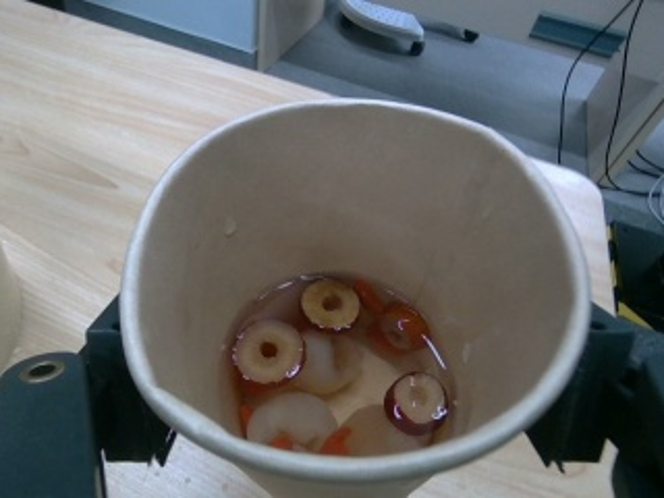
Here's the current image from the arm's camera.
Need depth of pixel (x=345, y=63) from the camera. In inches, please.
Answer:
67.9 inches.
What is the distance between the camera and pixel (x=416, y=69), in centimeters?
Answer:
177.7 centimeters.
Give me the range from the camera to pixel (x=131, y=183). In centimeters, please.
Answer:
28.6 centimeters.
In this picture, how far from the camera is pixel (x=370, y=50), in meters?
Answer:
1.822 meters.
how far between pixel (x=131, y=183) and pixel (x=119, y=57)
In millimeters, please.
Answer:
176 millimeters.
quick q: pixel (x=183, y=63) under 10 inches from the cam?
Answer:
No.
